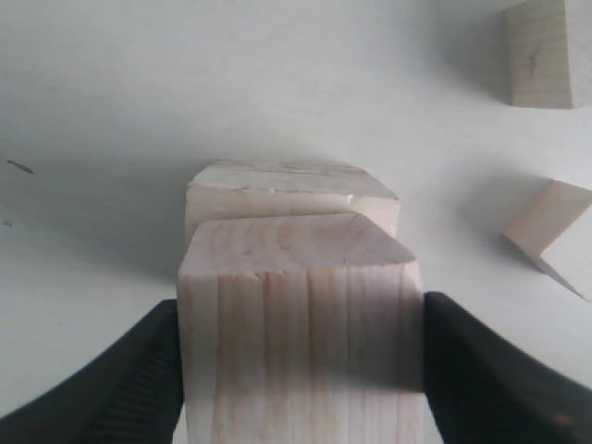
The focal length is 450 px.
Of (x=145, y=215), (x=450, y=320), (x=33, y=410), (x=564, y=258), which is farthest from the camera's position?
(x=145, y=215)

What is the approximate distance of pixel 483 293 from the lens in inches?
10.40

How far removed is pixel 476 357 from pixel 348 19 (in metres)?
0.185

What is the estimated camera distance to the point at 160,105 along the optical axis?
0.234 meters

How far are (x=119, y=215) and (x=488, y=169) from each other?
20.0 cm

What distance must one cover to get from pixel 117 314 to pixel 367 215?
0.166 metres

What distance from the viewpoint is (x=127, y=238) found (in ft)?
0.817

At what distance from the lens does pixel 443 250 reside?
10.12 inches

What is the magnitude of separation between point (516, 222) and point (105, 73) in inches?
9.03

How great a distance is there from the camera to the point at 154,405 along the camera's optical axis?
0.098 metres

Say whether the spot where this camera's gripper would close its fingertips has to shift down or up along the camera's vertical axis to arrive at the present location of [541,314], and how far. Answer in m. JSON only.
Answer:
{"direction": "down", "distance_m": 0.031}

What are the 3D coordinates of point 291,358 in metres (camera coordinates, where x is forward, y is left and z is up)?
(0.107, 0.001, -0.036)

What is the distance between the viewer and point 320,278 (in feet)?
0.348

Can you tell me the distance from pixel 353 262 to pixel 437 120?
6.09 inches

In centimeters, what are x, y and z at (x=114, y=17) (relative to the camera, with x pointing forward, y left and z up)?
(22.4, 8.8, 9.1)

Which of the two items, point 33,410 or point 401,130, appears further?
point 401,130

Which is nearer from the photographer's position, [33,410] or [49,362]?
[33,410]

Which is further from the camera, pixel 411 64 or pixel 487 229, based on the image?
pixel 487 229

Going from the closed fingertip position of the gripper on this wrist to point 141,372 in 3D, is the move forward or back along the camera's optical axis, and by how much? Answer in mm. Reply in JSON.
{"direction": "back", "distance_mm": 29}

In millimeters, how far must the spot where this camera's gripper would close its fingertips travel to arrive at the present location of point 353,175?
114

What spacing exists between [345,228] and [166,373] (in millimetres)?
68

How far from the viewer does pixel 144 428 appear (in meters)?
0.092

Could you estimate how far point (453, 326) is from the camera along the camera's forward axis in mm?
97

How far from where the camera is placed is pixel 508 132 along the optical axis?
24.3 cm

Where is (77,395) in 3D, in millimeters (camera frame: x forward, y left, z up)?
(76, 36, -32)

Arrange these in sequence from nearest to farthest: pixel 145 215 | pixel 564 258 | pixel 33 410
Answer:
pixel 33 410
pixel 564 258
pixel 145 215

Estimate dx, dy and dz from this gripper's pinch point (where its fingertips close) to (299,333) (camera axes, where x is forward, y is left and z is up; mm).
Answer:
(-14, 0, 3)
